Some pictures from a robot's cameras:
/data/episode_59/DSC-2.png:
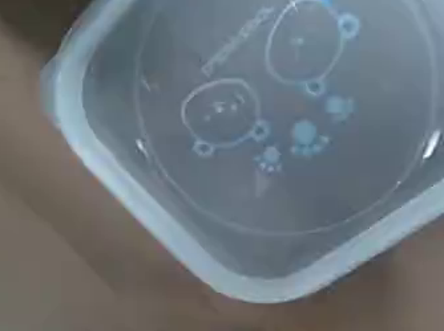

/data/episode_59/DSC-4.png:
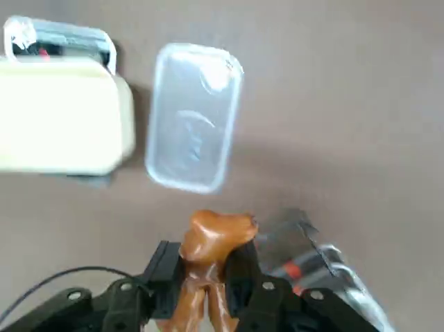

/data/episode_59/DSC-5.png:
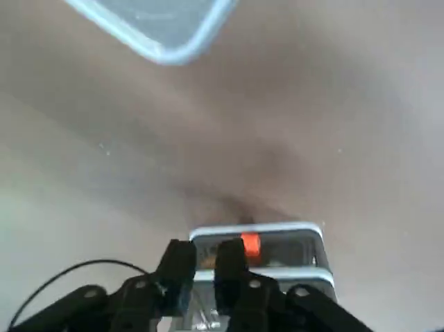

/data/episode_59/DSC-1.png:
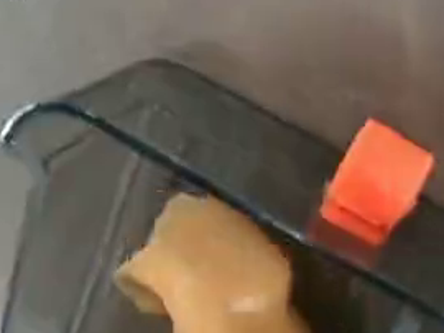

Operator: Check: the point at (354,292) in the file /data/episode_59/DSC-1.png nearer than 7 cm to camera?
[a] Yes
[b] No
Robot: b
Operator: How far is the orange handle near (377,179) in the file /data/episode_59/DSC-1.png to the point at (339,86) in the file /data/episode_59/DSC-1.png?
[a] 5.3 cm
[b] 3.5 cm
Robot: b
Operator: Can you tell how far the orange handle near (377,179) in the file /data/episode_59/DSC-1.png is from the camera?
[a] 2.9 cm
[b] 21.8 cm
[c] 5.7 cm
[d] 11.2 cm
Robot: d
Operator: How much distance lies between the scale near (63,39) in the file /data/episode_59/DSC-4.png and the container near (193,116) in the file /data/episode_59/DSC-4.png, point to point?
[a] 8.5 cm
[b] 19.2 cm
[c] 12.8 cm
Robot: b
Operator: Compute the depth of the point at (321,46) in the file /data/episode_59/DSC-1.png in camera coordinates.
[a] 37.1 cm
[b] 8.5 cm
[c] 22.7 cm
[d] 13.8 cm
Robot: d
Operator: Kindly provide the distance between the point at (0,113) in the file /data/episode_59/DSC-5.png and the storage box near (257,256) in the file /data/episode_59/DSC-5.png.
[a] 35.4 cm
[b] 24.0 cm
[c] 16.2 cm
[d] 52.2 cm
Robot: b
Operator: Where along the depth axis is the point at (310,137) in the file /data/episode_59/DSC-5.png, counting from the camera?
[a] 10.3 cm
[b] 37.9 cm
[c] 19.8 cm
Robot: c
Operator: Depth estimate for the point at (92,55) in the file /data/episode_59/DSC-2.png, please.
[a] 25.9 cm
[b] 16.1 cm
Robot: b
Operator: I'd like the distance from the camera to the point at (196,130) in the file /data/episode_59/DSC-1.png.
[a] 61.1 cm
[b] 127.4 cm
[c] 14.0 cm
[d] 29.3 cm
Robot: c
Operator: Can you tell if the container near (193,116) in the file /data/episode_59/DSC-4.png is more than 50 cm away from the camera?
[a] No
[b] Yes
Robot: a
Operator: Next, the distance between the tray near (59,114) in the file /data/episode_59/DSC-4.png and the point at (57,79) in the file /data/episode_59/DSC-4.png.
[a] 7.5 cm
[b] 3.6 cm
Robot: b
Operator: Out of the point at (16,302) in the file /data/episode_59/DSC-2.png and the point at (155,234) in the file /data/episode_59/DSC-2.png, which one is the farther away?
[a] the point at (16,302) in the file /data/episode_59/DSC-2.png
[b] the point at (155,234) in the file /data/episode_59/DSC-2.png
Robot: a
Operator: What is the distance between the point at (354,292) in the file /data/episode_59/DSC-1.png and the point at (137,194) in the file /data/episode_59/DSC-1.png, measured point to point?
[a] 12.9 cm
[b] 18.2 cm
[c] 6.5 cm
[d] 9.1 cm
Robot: c
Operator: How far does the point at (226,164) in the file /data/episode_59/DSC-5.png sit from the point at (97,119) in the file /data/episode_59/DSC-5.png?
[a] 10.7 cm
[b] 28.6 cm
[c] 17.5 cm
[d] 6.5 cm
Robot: a
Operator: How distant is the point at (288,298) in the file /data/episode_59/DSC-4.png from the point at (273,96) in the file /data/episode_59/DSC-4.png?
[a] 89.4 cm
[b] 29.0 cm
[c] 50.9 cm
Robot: b
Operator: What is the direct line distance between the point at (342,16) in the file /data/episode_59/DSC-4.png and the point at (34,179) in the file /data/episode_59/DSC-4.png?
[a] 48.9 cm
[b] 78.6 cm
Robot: a
